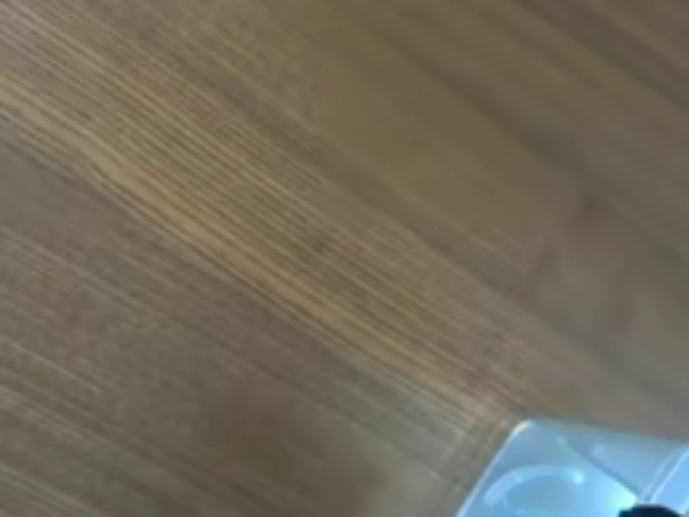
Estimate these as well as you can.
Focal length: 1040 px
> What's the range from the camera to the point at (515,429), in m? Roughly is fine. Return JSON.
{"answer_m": 0.39}
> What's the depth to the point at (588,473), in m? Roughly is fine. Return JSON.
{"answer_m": 0.32}
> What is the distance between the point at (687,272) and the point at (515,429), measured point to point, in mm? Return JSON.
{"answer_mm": 92}
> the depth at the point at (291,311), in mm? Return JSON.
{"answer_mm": 358}
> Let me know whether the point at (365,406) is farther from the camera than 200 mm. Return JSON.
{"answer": true}
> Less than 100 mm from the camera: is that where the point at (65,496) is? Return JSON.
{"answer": false}
